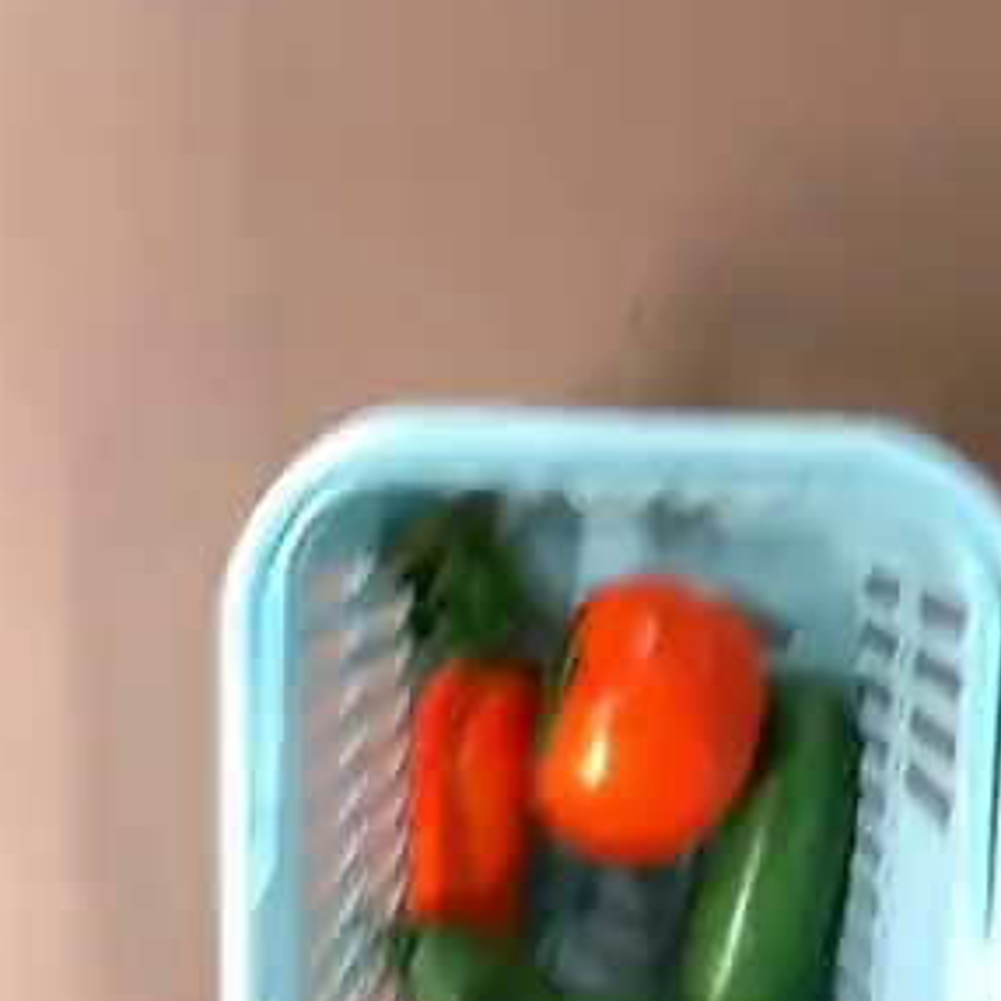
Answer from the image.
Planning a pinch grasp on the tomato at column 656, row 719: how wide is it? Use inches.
2.5in, roughly.

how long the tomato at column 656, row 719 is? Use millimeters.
Around 90mm, longest side.

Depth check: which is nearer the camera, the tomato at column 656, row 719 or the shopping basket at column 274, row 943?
The nearer one is the shopping basket.

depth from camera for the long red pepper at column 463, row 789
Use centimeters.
Around 45.0cm.

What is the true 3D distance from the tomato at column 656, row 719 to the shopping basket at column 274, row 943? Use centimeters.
Estimated: 12.8cm.

